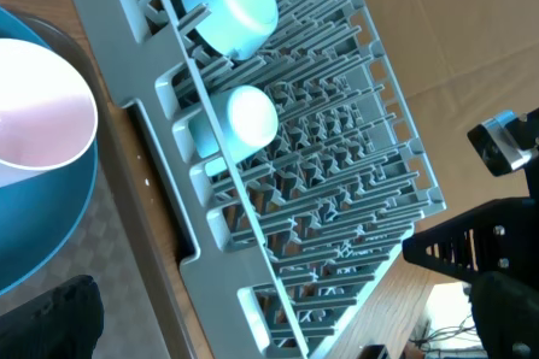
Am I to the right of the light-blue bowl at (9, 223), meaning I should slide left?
yes
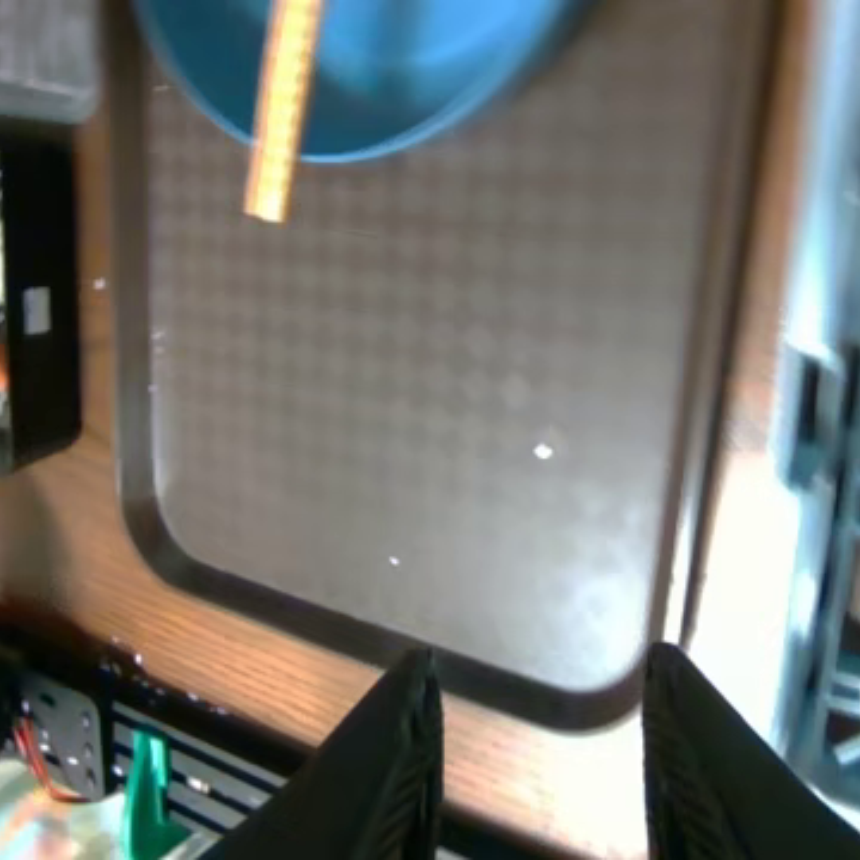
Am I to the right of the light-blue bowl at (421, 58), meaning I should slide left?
yes
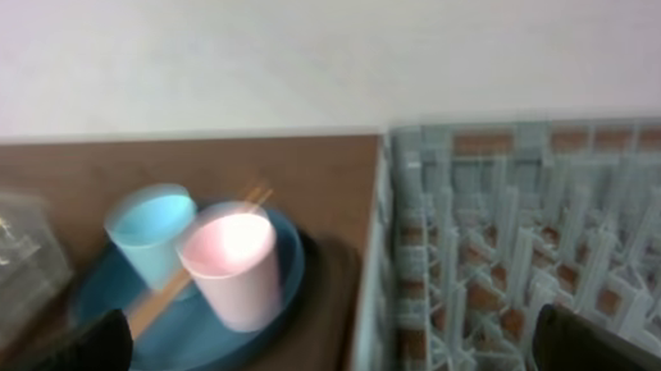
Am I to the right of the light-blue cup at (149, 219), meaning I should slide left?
yes
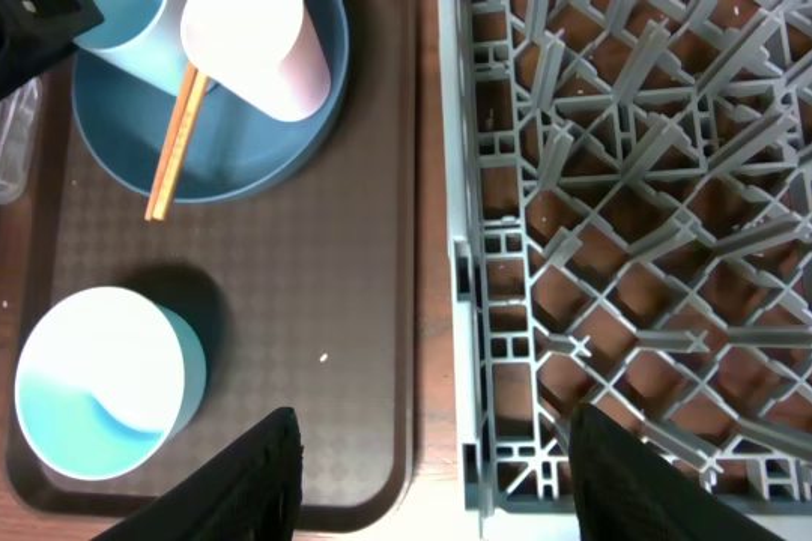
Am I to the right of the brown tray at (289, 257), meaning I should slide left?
yes
